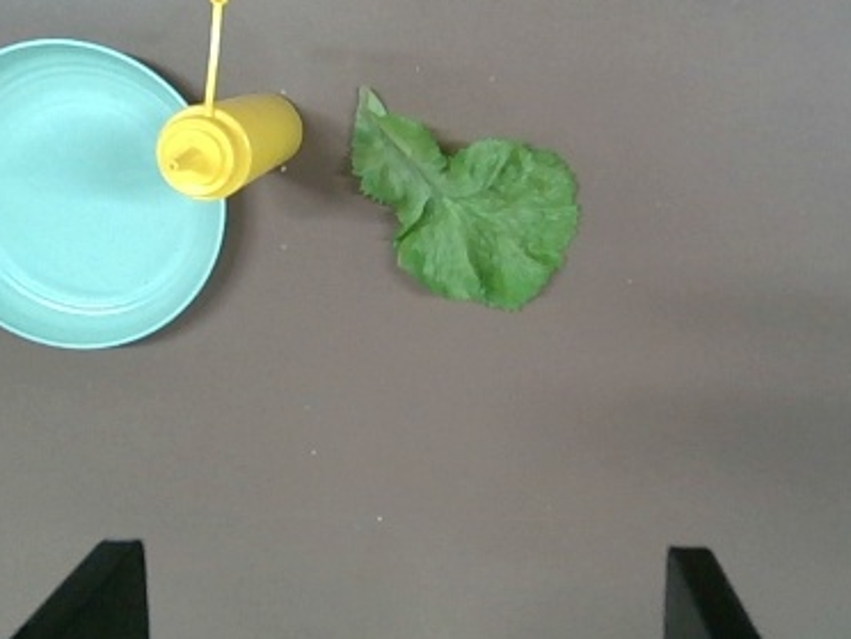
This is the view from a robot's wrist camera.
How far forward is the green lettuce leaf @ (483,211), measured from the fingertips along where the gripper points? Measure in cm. 41.9
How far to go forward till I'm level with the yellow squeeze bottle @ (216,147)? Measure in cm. 27.3
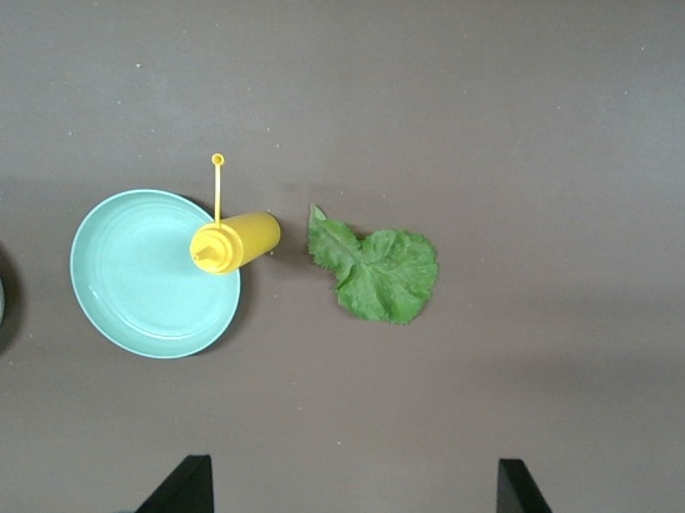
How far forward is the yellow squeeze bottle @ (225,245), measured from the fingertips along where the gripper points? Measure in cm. 26.9
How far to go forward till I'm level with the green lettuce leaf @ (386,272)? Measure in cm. 40.7
